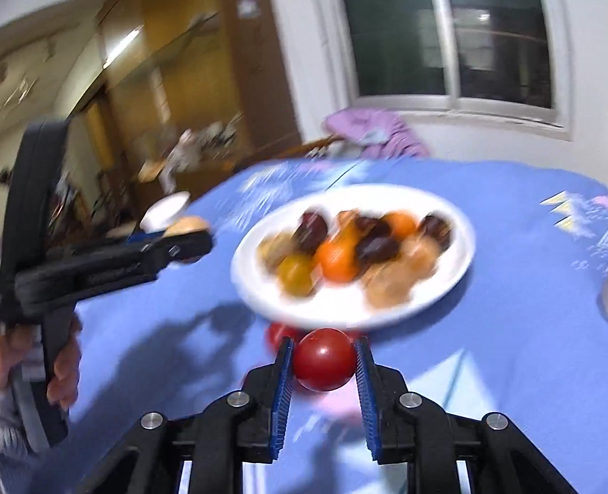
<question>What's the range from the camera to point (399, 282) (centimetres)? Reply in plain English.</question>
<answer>It's roughly 22.0 cm from the lens.</answer>
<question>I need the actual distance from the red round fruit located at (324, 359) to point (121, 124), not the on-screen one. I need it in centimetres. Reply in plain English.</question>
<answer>About 223.9 cm apart.</answer>
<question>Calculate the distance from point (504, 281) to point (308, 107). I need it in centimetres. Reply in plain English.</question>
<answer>roughly 143.7 cm</answer>
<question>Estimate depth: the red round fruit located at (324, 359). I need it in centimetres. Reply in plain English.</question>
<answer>Close to 11.6 cm.</answer>
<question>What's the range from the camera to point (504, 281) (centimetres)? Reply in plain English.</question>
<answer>Roughly 24.1 cm.</answer>
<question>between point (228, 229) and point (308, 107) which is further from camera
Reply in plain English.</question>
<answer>That's point (308, 107).</answer>
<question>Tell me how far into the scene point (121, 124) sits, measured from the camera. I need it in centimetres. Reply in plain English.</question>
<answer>It's about 164.7 cm away.</answer>
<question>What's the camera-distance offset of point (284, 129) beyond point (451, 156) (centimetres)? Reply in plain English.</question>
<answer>Around 22.0 cm, I think.</answer>
